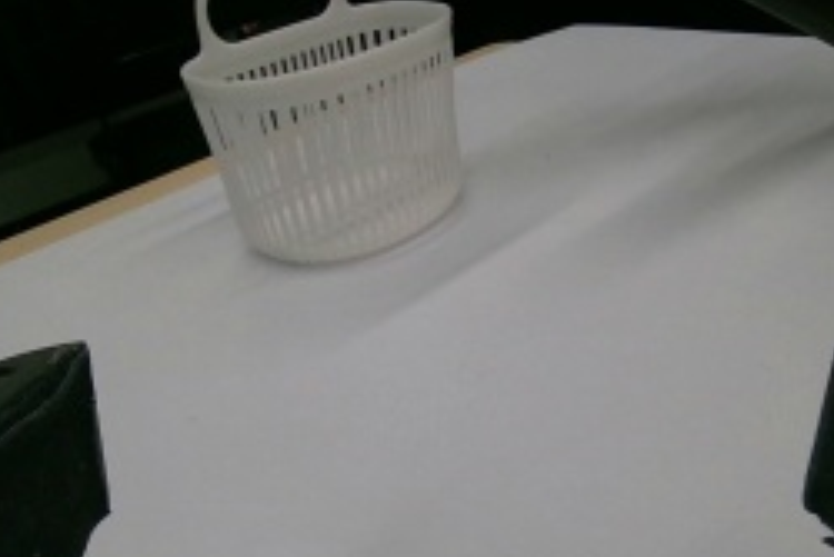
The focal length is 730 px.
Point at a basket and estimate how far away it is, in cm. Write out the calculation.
Location: (335, 125)
Edges: (201, 120), (450, 104)
Size in the image = √((450 − 201)² + (120 − 104)²) = 250 px
True size ≈ 11.9 cm
Depth = focal length × true size ÷ size in the image = 730 × 11.9 ÷ 250 = 34.7 cm
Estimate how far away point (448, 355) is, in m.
0.288
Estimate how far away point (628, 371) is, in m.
0.264
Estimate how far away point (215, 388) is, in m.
0.292
